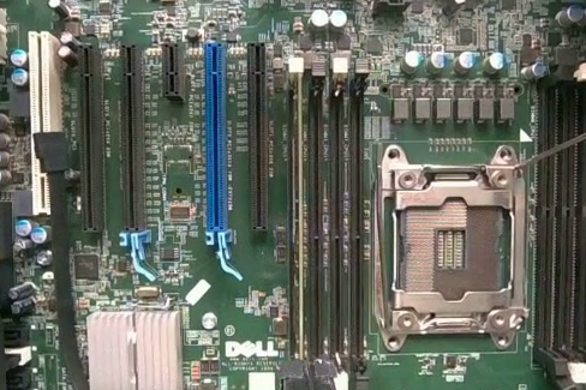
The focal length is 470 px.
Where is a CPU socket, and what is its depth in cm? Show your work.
Location: (449, 240)
Opposite edges: (449, 166), (452, 334)
Size in the image = sqrt((452 - 449)**2 + (334 - 166)**2) = 168 px
Actual size ~ 8.4 cm
Depth = focal length * actual size / size in the image = 470 * 8.4 / 168 = 23.5 cm
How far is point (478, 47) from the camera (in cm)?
23.6
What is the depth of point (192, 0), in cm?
23.4
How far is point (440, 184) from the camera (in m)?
0.234
